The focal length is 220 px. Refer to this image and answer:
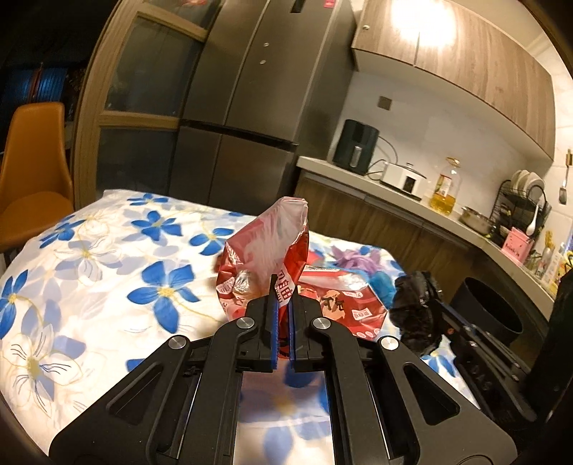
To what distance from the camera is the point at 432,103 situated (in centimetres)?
105.0

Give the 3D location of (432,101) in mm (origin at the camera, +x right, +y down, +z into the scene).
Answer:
(1014, -864, 1047)

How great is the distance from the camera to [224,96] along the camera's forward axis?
888mm

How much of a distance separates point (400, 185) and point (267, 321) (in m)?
1.149

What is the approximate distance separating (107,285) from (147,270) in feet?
0.205

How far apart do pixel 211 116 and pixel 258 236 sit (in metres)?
1.029

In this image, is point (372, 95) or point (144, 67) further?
point (372, 95)

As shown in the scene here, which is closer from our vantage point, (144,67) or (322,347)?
(322,347)

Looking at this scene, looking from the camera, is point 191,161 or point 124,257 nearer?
point 124,257

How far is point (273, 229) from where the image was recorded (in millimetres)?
144

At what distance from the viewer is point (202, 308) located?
0.223 m

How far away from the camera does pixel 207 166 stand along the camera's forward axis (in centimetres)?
102.2

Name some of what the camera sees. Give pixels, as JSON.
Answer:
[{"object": "floral bench", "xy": [90, 250]}]

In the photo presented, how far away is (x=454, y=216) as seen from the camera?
3.582ft

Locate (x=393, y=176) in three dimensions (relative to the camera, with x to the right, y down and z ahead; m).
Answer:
(0.588, -0.278, 1.055)

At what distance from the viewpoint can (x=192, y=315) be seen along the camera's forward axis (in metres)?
0.208

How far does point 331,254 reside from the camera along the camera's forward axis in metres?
0.475

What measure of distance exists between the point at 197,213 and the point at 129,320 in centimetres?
31.6
